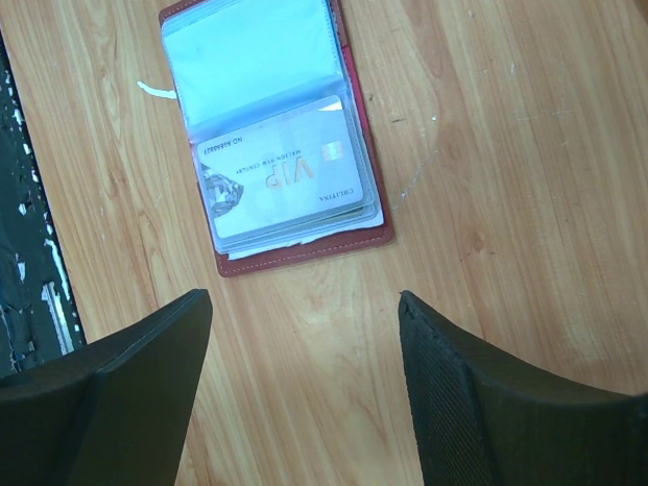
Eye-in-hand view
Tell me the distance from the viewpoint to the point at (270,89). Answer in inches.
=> Estimated at 9.1 in.
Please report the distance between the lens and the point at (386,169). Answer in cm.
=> Looks like 22.9 cm.
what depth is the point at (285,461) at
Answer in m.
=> It's 0.262 m away.
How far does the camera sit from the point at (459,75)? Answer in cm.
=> About 21.4 cm from the camera.
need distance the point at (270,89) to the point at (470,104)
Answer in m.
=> approx 0.100 m
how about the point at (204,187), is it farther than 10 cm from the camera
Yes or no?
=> yes
